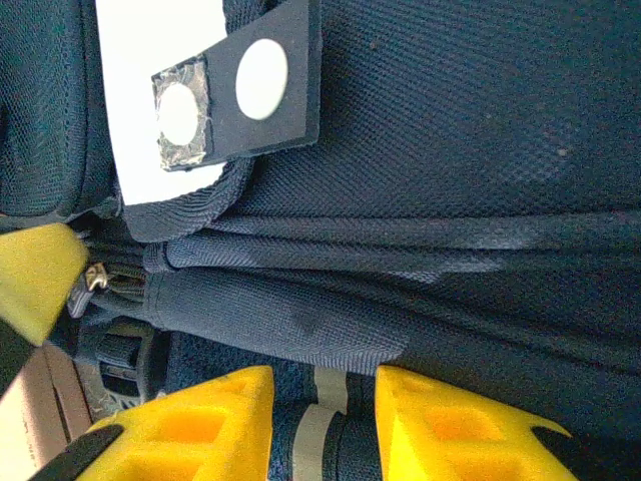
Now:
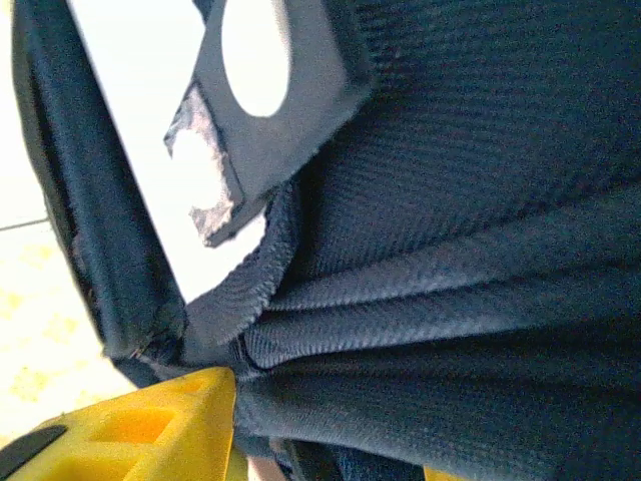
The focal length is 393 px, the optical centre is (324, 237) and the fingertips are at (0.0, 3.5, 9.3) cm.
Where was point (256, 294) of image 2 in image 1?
[204, 216]
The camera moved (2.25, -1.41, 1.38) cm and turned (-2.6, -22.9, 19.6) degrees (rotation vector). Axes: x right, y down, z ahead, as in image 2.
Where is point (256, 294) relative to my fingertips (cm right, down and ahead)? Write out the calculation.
In image 1: (204, 216)
Lens distortion: small
Without the rotation = (204, 216) rotated by (2.6, 22.9, -19.6) degrees = (359, 213)
Disparity in x = 359 - 256 = 103 px
Pixels from centre = 359 - 324 = 35 px
Depth = (focal length * move right - pixels from centre * move ahead) / disparity = (393 * 2.25 - 35 * 1.38) / 103 = (884.25 - 48.3) / 103 = 835.95 / 103 = 8.1 cm
Right of the camera = (x - centre x) * depth / focal length = (256 - 324) * 8.1 / 393 = -1.4 cm
Down from the camera = (y - centre y) * depth / focal length = (294 - 237) * 8.1 / 393 = 1.2 cm
From the fingertips = (right, down, depth) - fingertips = (-1.4, 1.2, 8.1) - (0.0, 3.5, 9.3) = (-1.4, -2.3, -1.2) cm
Between the fingers? no
